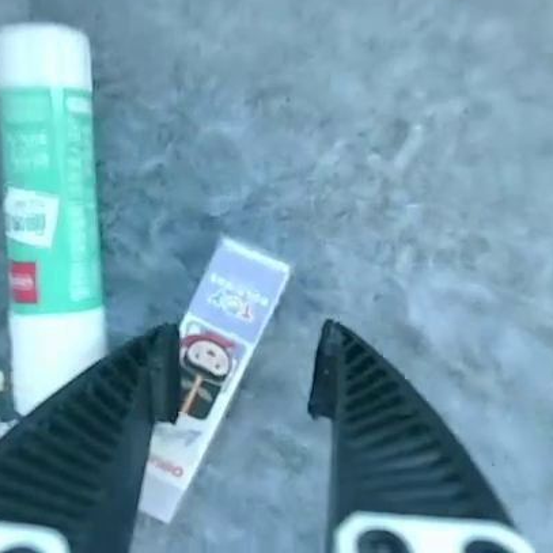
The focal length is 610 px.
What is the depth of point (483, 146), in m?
0.132
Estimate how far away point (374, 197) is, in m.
0.135
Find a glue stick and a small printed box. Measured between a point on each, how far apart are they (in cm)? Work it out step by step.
Glue stick: at (41, 57), depth ~ 12.5 cm
Small printed box: at (238, 294), depth ~ 12.4 cm
Gap across the image ~ 6.3 cm
Depth gap = 12.5 - 12.4 = 0.1 cm
Straight-line distance = sqrt(gap across the image**2 + depth gap**2) = sqrt(6.3**2 + 0.1**2) = 6.3 cm
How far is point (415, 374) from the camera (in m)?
0.134
